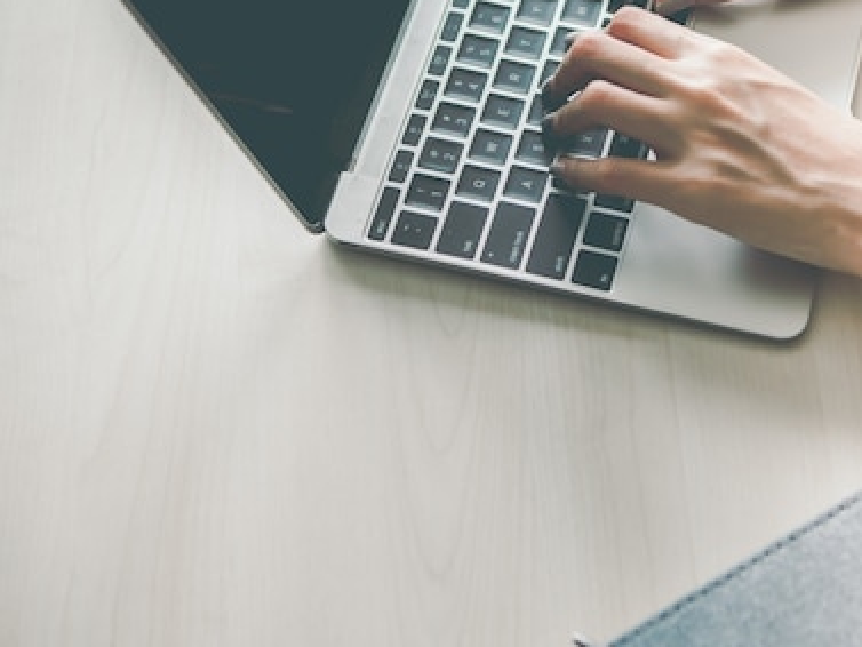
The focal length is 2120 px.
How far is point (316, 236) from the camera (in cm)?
82.2
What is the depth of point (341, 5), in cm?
83.1
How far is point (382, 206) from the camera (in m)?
0.810
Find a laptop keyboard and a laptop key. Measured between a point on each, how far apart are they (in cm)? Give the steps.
Laptop keyboard: at (520, 46), depth ≈ 85.9 cm
Laptop key: at (556, 236), depth ≈ 79.6 cm
Gap across the image ≈ 7.3 cm
Depth gap = 85.9 - 79.6 = 6.3 cm
Total distance = √(gap across the image² + depth gap²) = √(7.3² + 6.3²) = 9.6 cm
